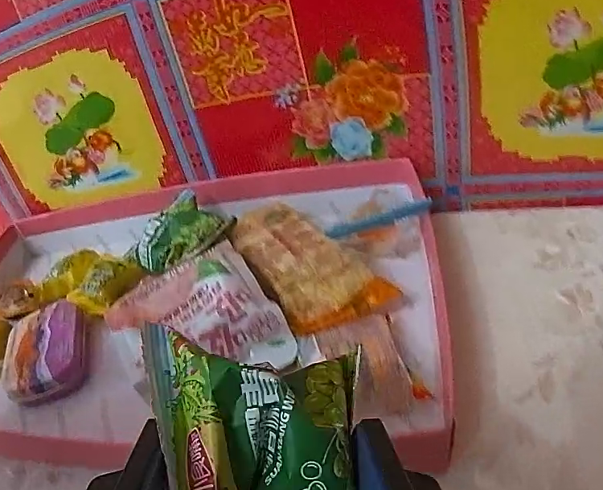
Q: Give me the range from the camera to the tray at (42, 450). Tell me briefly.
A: About 18 centimeters.
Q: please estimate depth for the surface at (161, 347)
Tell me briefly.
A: The camera is 11 centimeters from the surface at (161, 347).
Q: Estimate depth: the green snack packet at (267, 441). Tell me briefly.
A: Roughly 10 centimeters.
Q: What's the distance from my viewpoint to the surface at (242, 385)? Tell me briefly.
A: About 11 centimeters.
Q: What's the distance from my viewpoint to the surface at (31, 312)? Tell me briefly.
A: Its depth is about 26 centimeters.
